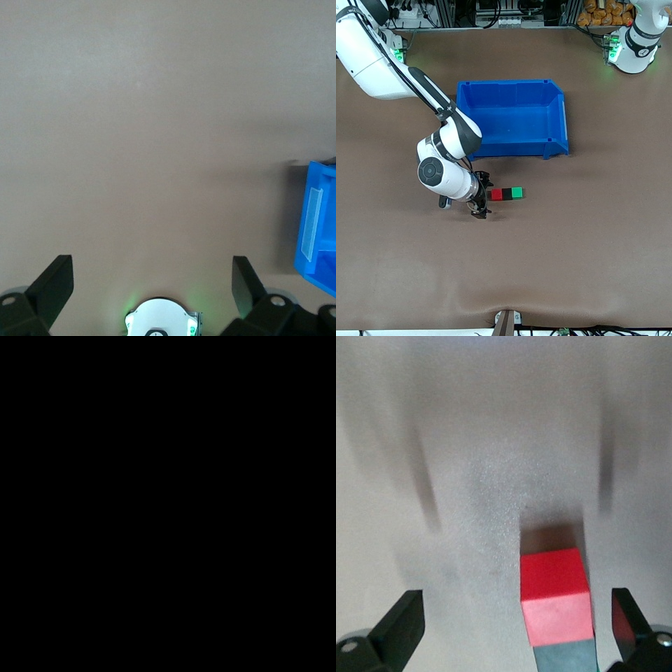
[INFO] fingertip-to-red cube located at x=555, y=595 distance: 2cm.
